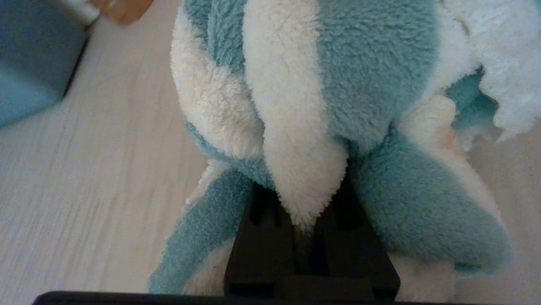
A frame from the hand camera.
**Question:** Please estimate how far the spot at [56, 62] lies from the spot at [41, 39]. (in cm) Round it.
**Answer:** 4 cm

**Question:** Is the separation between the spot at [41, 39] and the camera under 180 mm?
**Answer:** no

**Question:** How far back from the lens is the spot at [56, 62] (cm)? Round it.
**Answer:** 41 cm

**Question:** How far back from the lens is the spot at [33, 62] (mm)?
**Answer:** 388 mm

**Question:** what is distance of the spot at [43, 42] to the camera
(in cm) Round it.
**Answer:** 41 cm

